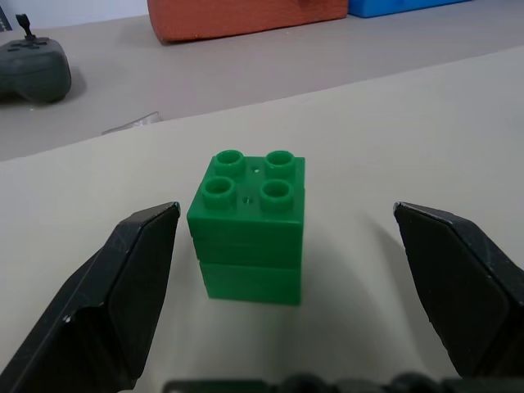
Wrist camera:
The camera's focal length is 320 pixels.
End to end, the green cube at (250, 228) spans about 46 mm.
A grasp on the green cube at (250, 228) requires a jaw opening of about 30 mm.
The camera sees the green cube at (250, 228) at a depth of 83 mm.
